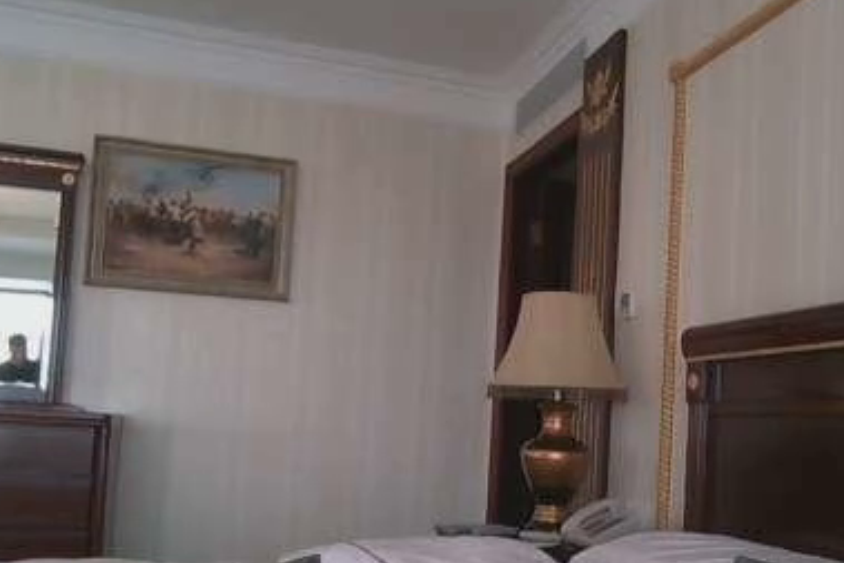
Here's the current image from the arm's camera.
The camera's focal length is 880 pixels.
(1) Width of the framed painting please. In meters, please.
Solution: roughly 0.78 metres
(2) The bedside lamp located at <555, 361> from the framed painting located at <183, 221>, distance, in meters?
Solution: roughly 1.84 metres
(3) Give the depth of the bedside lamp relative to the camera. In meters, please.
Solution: roughly 2.56 metres
